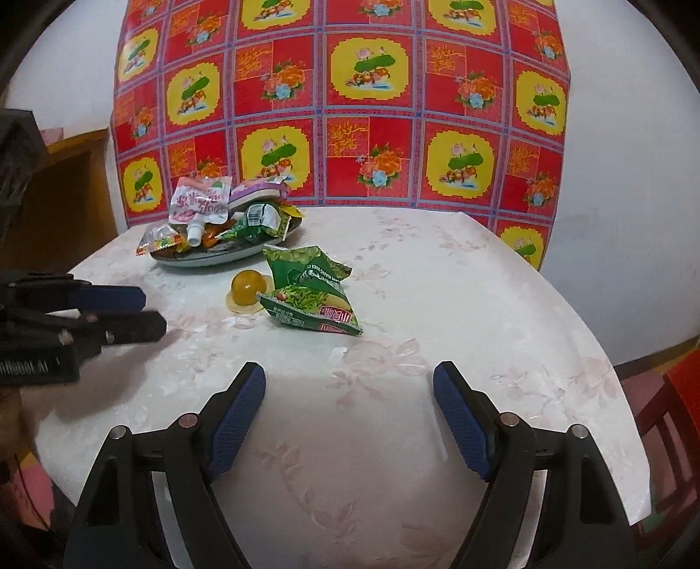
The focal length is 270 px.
Measured point to point, the table at column 394, row 437 and pixel column 532, row 222 are 48.4 cm apart.
Seen from the camera, the table at column 394, row 437 lies at a depth of 9.8 cm.
The vector from pixel column 509, row 401 to the green packet at column 313, row 294 has a length of 11.7 cm.
The distance from the camera to pixel column 487, row 98 is 29.5 cm.
The distance between the lens and the green packet at column 313, row 294 is 14.5 cm.
Pixel column 337, row 368 lies at roughly 13.2 cm from the camera.
From where the picture was taken, pixel column 532, row 222 is about 40.7 cm away.
